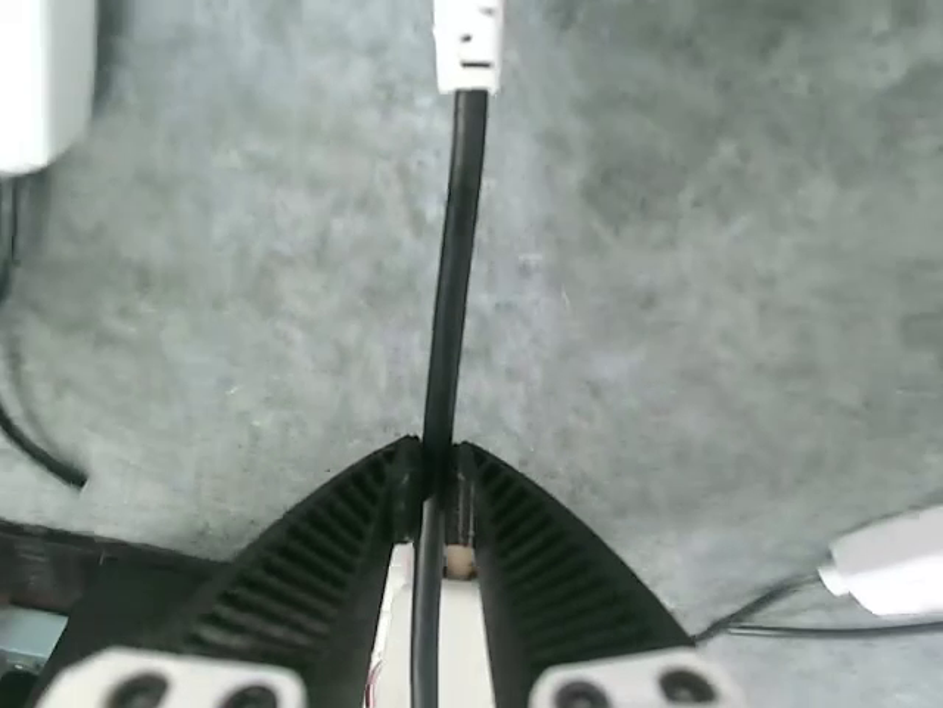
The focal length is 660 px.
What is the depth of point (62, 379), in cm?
19.0
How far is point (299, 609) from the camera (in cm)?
8.7
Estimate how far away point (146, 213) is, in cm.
15.4
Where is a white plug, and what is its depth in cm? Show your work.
Position in the image: (886, 564)
Opposite edges: (881, 521), (881, 615)
Span in the image = 615 - 521 = 94 px
Real span ≈ 3.3 cm
Distance from the camera = focal length · real span / span in the image = 660 · 3.3 / 94 = 23.2 cm
